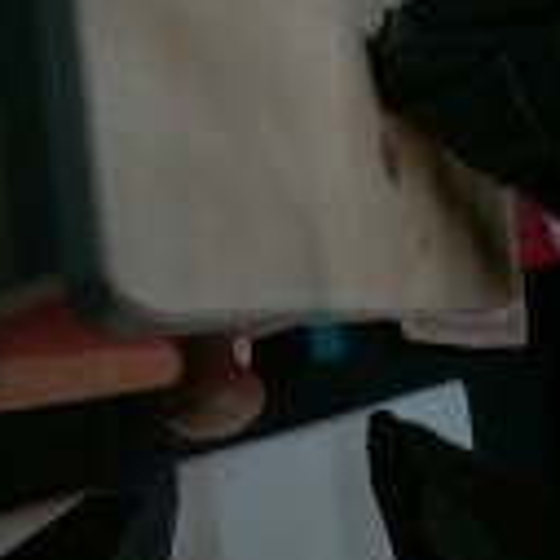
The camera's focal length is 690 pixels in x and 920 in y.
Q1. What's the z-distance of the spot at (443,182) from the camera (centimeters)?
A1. 17.5cm

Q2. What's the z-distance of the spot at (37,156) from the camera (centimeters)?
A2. 9.1cm

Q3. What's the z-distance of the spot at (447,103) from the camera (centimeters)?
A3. 14.9cm

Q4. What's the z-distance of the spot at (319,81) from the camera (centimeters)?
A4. 13.4cm

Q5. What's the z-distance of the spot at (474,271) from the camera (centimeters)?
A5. 18.5cm

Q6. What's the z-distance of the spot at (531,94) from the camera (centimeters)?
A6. 14.0cm

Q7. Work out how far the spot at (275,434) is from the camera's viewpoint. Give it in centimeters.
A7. 26.3cm

